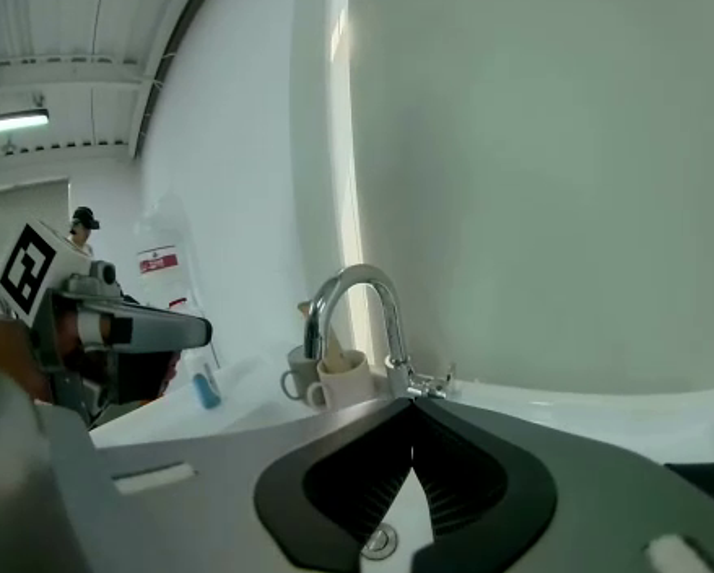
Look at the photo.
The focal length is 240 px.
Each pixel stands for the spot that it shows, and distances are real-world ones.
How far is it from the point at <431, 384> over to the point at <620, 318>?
14.3 inches
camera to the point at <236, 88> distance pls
24.5 inches
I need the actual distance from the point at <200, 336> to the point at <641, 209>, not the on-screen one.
23.8 inches
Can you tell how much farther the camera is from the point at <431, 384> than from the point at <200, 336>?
4.9 inches
